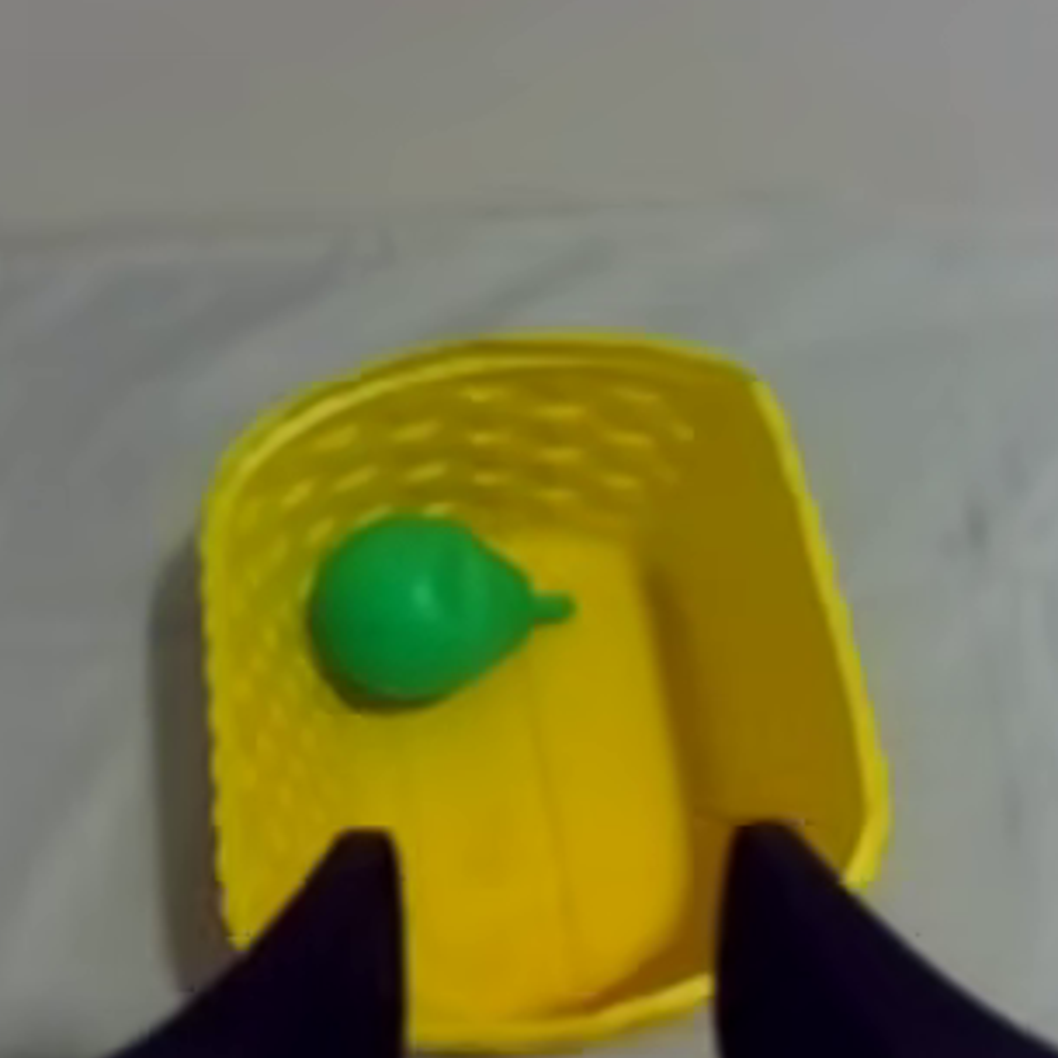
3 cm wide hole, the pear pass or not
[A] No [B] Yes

[A] No

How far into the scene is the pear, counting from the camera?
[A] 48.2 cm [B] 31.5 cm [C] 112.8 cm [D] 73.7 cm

[A] 48.2 cm

